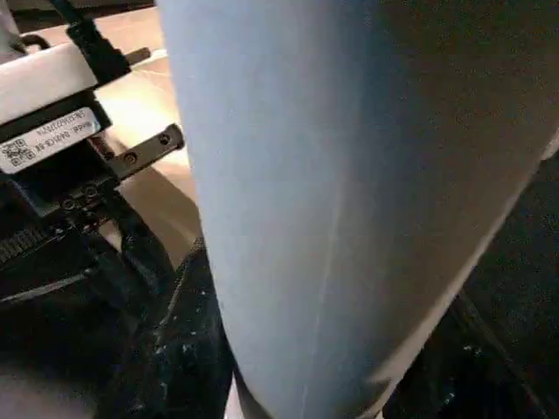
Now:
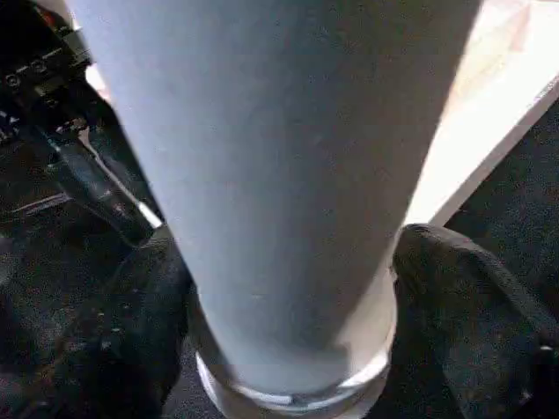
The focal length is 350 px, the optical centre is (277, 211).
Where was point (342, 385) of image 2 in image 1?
out of view
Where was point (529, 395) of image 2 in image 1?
out of view
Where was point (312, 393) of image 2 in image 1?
out of view
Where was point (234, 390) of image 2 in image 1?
out of view
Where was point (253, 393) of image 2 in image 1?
out of view
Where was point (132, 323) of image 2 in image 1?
on the gripper
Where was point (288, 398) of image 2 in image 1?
out of view
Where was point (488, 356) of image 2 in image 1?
out of view
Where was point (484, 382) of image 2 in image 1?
out of view
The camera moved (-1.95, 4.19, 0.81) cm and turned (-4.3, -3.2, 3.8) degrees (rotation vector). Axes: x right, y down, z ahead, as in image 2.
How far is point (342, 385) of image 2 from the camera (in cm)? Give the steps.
In image 1: out of view, so can't triangulate
Depth by eye ≈ 8.5 cm
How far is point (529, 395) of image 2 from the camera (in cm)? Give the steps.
In image 1: out of view, so can't triangulate
Depth by eye ≈ 5.7 cm
